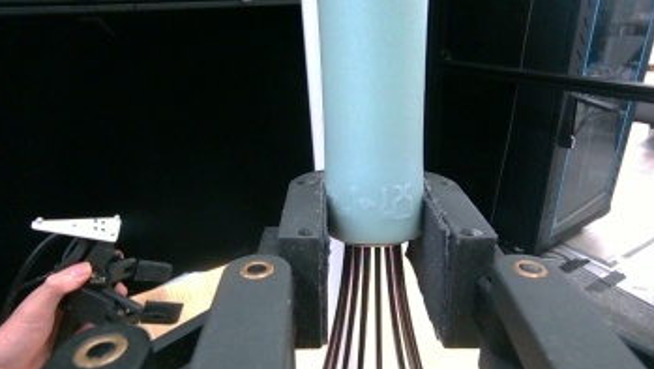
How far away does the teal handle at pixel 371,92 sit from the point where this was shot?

85 millimeters

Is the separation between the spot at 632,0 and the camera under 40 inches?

No

